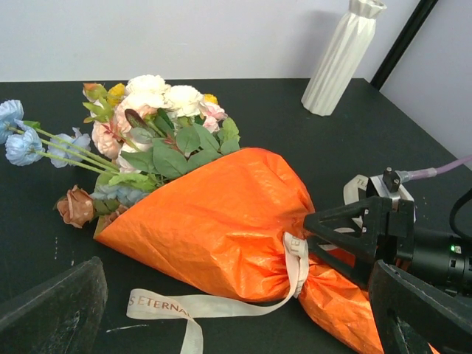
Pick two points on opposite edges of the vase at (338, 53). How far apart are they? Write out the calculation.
Physical size ≈ 7.2 cm
Endpoints: (327, 48), (358, 63)
Size in pixels = √((358 - 327)² + (63 - 48)²) = 34 px
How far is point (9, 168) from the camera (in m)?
0.399
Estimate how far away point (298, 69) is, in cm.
77.3
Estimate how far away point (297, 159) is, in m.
0.555
